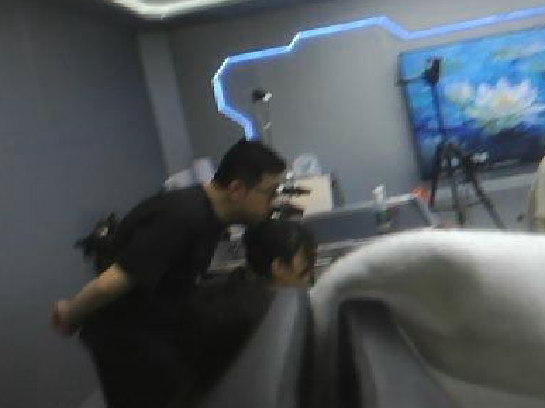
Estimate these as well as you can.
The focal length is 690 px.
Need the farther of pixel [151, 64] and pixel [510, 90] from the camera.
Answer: pixel [151, 64]
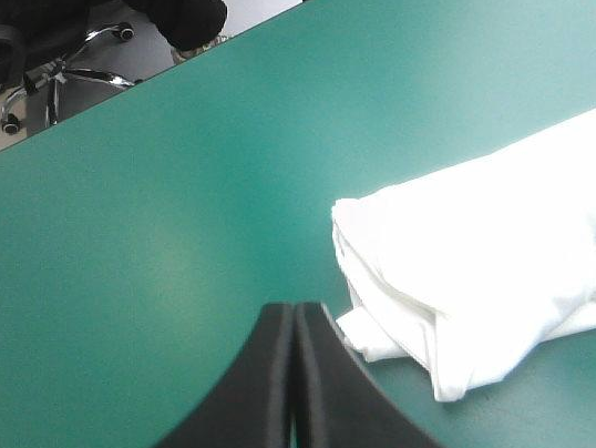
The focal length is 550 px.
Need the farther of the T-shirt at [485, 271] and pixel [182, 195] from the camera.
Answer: pixel [182, 195]
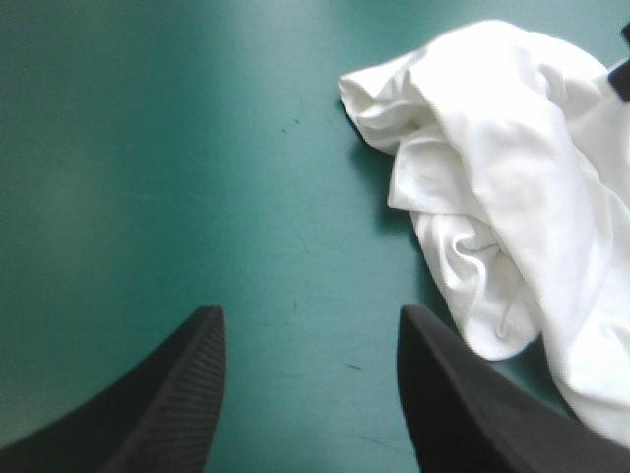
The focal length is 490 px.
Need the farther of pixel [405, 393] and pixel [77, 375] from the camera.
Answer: pixel [77, 375]
